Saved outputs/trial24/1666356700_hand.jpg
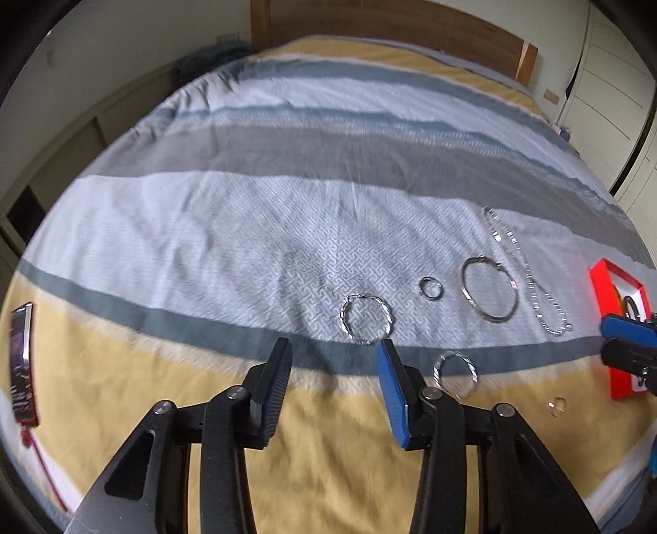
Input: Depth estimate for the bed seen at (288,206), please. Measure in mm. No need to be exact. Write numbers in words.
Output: two hundred forty-three millimetres
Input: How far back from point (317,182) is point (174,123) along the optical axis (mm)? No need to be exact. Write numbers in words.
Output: one hundred seven millimetres
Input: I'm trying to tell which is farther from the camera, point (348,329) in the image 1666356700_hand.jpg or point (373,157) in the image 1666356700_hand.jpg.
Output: point (373,157) in the image 1666356700_hand.jpg
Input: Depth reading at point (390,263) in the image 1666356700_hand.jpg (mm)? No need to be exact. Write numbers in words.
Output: two hundred thirteen millimetres
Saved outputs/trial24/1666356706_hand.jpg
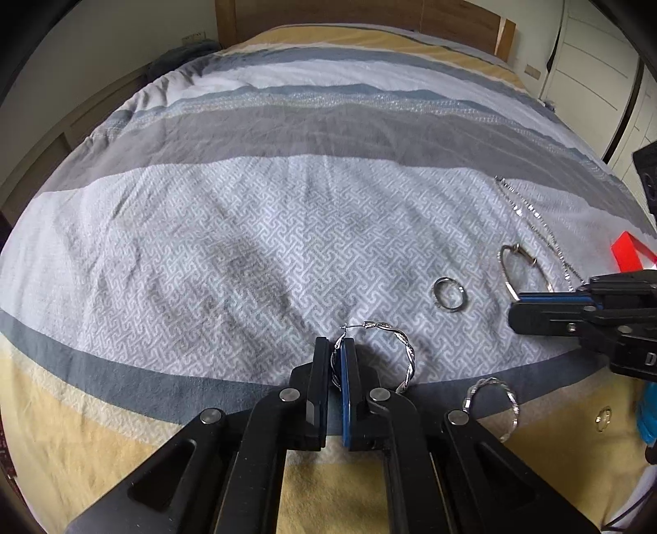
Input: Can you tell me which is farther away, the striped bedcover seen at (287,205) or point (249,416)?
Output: the striped bedcover seen at (287,205)
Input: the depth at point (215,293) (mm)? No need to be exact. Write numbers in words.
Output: one hundred twenty-three millimetres
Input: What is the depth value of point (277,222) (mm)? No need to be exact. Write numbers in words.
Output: one hundred fifty-three millimetres
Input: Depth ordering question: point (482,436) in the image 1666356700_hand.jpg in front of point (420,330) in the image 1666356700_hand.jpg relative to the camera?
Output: yes
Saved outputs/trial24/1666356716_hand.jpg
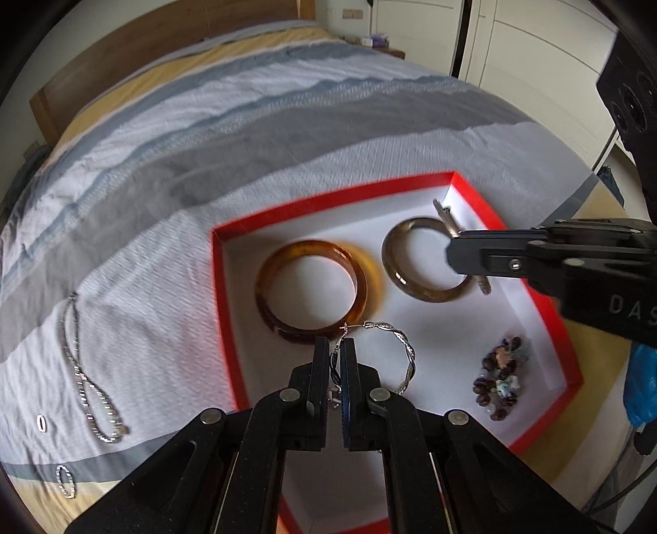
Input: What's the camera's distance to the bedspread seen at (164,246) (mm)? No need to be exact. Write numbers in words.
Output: one hundred eighty-nine millimetres
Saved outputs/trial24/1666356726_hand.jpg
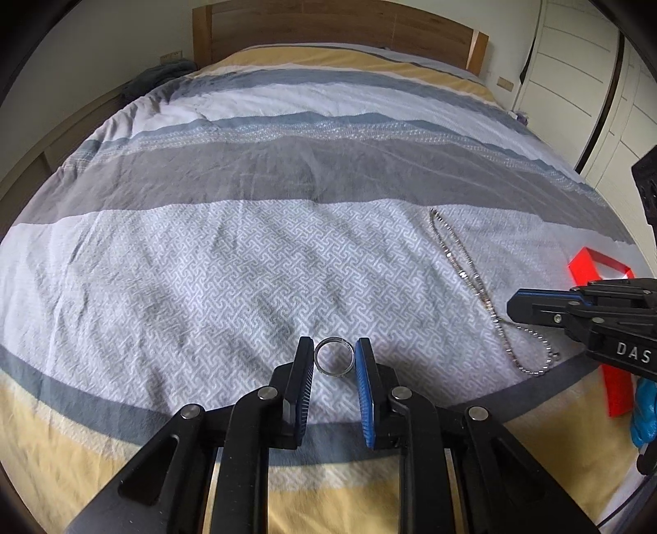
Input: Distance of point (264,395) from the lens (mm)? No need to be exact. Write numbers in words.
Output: seventy-seven millimetres
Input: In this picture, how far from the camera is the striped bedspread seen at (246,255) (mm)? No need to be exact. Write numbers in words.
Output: one hundred seventy-four millimetres
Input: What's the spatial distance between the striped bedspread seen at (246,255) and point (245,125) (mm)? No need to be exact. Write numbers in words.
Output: two hundred eighty-eight millimetres
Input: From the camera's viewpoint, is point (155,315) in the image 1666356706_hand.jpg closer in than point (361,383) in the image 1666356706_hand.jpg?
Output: no
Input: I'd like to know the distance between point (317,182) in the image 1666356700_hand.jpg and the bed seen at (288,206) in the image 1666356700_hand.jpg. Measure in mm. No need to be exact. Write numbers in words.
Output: fifty-two millimetres
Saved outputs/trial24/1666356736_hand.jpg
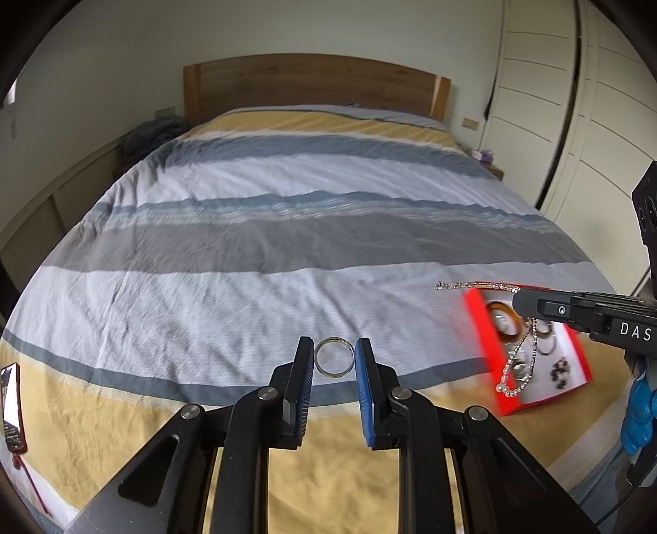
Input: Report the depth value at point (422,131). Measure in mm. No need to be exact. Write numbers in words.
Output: one thousand two hundred forty-one millimetres
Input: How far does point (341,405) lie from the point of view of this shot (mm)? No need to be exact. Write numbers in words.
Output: two hundred forty-one millimetres
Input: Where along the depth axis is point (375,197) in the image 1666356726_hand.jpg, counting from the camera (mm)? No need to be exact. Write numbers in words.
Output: two hundred twenty-nine millimetres
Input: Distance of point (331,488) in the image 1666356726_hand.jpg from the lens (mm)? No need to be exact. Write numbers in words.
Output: ninety-seven millimetres
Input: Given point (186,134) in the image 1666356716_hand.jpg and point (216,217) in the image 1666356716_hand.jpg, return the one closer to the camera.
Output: point (216,217) in the image 1666356716_hand.jpg
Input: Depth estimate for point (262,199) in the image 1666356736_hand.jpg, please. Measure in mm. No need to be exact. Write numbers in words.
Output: five hundred thirty-eight millimetres
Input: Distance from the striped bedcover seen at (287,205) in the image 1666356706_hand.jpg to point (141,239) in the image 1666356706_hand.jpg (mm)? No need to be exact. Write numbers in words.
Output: one hundred eight millimetres
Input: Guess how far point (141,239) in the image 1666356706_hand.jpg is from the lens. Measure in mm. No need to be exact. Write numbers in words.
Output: one hundred thirty-seven millimetres
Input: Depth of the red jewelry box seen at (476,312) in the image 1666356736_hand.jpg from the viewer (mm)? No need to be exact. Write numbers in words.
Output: three hundred twenty-six millimetres
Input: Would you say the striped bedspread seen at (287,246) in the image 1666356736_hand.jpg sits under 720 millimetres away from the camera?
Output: yes
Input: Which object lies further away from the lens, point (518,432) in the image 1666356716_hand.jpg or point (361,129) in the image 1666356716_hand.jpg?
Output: point (361,129) in the image 1666356716_hand.jpg
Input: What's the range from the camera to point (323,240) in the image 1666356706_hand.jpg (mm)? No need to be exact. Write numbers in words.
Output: one hundred forty-seven millimetres
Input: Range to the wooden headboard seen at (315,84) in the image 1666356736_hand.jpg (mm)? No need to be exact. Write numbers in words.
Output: one thousand two hundred seventy-two millimetres
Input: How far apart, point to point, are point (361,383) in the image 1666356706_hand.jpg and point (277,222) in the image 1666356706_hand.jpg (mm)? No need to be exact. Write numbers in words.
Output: one hundred eight millimetres
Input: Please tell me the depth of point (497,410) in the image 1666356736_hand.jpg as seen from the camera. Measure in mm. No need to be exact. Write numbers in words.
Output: two hundred thirty millimetres
